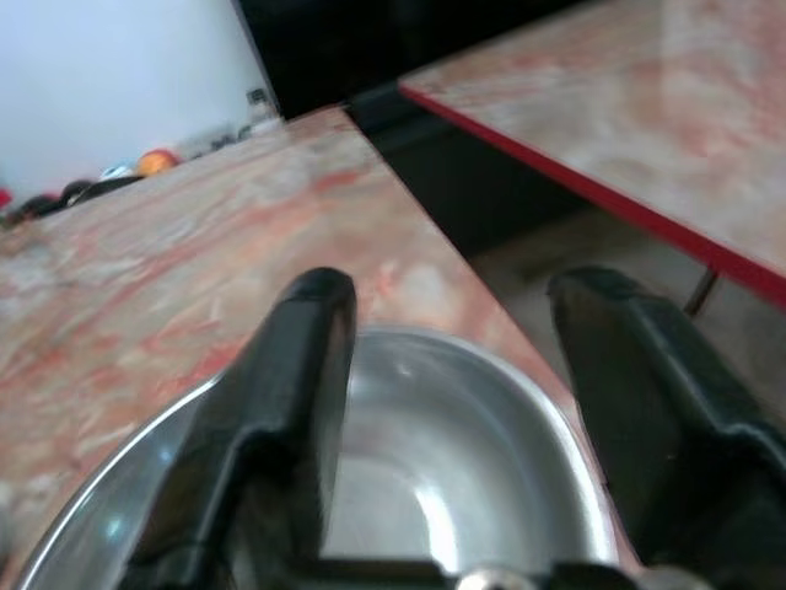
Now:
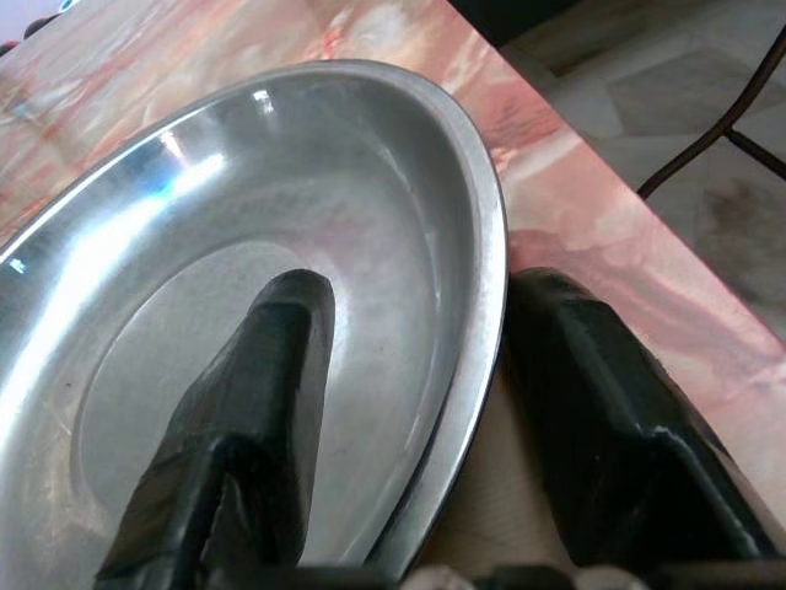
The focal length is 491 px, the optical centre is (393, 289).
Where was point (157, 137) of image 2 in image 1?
hidden
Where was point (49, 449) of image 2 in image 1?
out of view
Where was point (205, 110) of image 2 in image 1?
hidden
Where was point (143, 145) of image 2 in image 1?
hidden
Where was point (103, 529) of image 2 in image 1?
out of view
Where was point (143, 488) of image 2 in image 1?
on the gripper
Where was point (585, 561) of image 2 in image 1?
on the gripper
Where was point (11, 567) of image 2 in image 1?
out of view
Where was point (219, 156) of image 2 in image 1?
hidden
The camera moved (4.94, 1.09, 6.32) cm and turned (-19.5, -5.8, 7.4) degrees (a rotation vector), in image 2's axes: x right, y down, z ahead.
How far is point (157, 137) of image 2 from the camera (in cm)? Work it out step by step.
In image 1: hidden, so can't triangulate
Depth by eye ≈ 18.6 cm
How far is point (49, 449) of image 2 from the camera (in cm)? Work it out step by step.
In image 1: out of view, so can't triangulate
Depth by eye ≈ 15.2 cm
